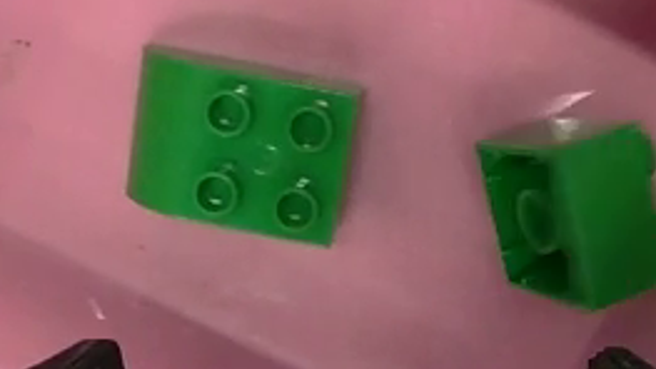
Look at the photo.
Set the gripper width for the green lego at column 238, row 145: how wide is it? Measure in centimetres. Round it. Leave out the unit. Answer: 4
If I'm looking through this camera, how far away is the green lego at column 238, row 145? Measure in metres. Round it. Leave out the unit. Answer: 0.19
